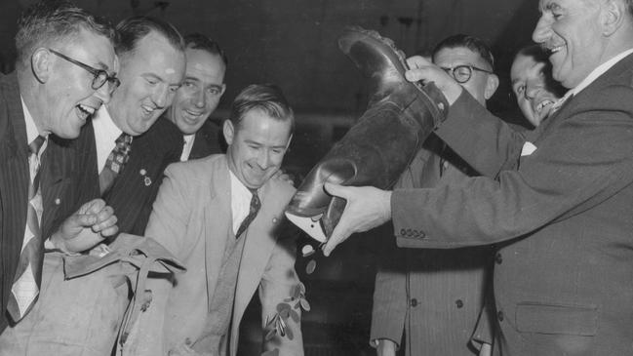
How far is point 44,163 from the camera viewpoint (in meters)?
2.25

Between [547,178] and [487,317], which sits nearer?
[547,178]

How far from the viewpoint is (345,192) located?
1754 millimetres

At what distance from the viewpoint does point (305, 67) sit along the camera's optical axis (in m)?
7.35

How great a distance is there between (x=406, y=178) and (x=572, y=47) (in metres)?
0.92

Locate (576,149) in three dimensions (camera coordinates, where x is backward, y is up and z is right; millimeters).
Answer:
(-1696, 68, 630)

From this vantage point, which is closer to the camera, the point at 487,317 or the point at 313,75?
the point at 487,317

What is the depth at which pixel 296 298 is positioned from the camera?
8.01 ft

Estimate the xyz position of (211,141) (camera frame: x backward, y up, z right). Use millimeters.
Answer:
(-3586, 185, -539)

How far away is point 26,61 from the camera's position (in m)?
2.15

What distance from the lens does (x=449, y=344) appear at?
245cm

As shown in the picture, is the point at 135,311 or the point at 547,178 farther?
the point at 135,311

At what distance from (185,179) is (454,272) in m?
1.04

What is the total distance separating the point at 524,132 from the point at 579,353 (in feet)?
3.34

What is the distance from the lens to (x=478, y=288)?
8.16 ft

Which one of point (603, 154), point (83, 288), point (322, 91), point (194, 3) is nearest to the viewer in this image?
point (603, 154)

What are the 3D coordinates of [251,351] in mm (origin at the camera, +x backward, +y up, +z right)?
(-4781, -1184, -446)

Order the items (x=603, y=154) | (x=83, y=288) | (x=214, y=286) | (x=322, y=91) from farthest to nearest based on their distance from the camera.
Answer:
(x=322, y=91)
(x=214, y=286)
(x=83, y=288)
(x=603, y=154)

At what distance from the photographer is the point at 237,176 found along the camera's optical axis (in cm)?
273

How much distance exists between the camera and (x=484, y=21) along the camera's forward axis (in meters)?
6.47

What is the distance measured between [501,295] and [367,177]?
18.4 inches

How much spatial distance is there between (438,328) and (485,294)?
0.67 feet

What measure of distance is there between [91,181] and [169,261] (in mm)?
486
